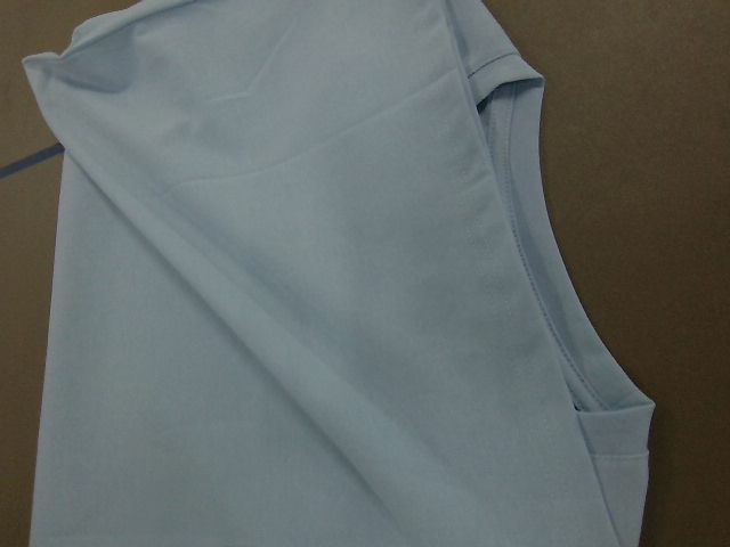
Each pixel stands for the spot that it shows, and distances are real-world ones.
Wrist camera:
The direct distance between the spot at (x=8, y=463) and the spot at (x=422, y=361) works out to 30 cm.
The estimated depth of the spot at (x=532, y=527) from the camera is 22 cm.
Straight-line distance, the spot at (x=232, y=150) to the spot at (x=420, y=328): 17 cm.
The spot at (x=420, y=328) is at a depth of 26 cm.
